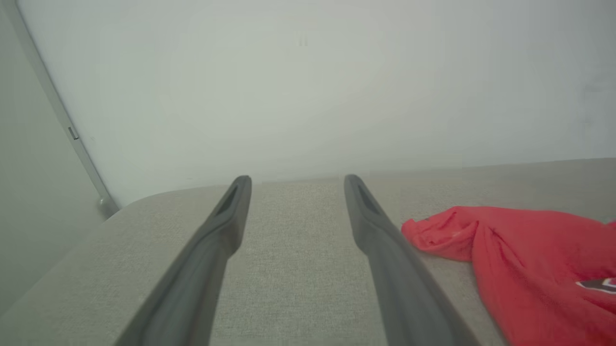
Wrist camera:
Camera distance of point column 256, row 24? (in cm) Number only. 53.0
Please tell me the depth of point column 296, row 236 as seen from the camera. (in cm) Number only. 31.1
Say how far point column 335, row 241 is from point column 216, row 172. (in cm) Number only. 51.2
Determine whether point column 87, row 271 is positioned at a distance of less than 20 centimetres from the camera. No
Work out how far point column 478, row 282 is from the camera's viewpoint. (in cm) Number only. 21.4
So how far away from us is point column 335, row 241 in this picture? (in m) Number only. 0.293
